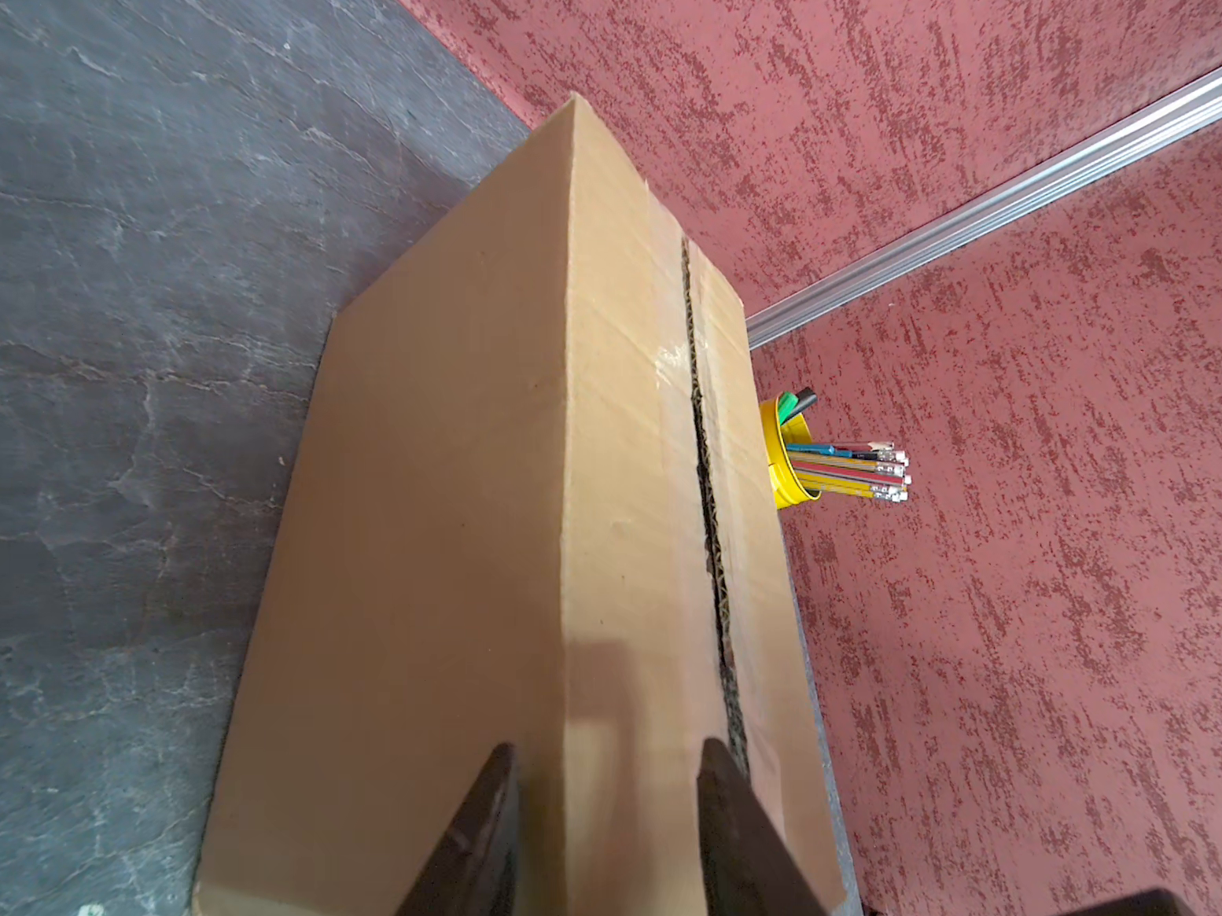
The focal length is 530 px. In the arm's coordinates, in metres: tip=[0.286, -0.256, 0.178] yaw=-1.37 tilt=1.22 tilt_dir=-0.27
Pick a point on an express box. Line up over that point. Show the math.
Express box: at (465, 531)
Spot straight below the gripper: (595, 776)
Error right in the image ≈ -0.010 m
Error up in the image ≈ 0.050 m
Image right, in the arm's axes = (cos(yaw), sin(yaw)) = (cos(-1.37), sin(-1.37)) = (0.199, -0.980)
Image up, in the arm's axes = (-sin(yaw), cos(yaw)) = (0.980, 0.199)
Move = error right × image right + error up × image up = -0.010 × (0.199, -0.980) + 0.050 × (0.980, 0.199) = (0.047, 0.020) m
New position = tip + move = (0.286, -0.256) + (0.047, 0.020) = (0.333, -0.236) m
Length of the move = √(0.047² + 0.020²) = 0.051 m
Lined up to begin with (within 0.02 m)? 0.051 ≥ 0.02, so no
